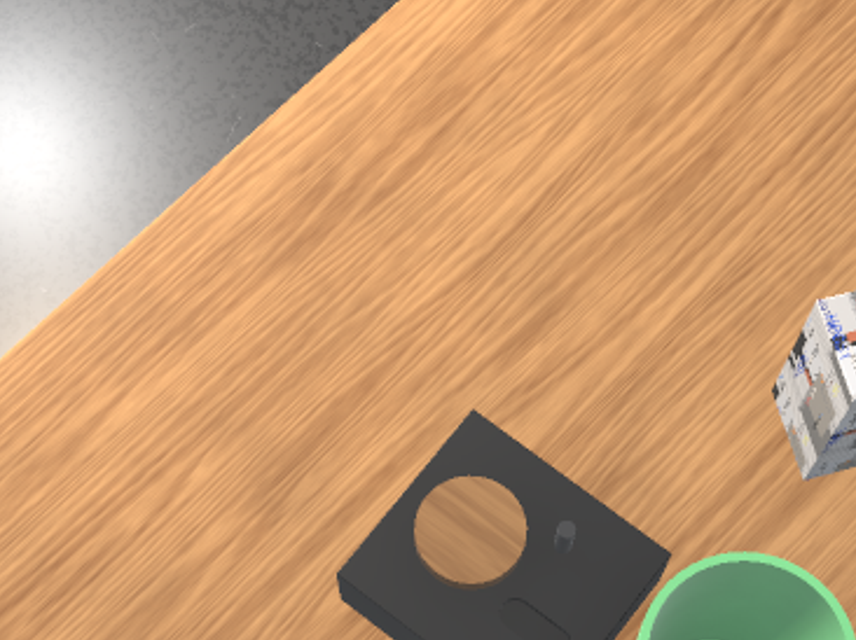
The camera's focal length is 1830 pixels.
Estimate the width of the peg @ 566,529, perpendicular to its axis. around 0.8 centimeters
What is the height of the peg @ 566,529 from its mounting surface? around 2.4 centimeters
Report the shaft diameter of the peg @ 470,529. around 4.8 centimeters
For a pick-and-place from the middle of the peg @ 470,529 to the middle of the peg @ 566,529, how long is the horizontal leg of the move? around 4.0 centimeters
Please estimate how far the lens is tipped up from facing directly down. around 23°
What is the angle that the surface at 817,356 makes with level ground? around 90°
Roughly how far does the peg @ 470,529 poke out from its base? around 1.0 centimeters
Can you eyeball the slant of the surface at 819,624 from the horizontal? around 88°
